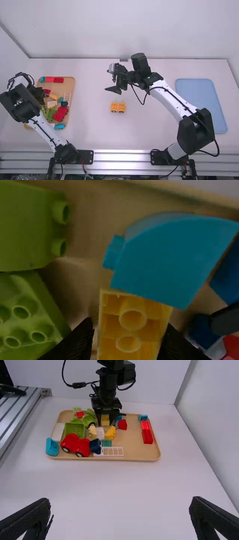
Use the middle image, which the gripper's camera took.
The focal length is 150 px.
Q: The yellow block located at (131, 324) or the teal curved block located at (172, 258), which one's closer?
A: the teal curved block
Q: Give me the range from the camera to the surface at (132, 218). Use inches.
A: 2.8 in
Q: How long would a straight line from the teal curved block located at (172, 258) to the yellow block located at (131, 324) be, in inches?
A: 1.4 in
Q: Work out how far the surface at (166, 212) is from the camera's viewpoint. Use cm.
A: 6.1 cm
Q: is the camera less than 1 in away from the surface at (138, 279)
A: no
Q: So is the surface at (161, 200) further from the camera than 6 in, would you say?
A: no
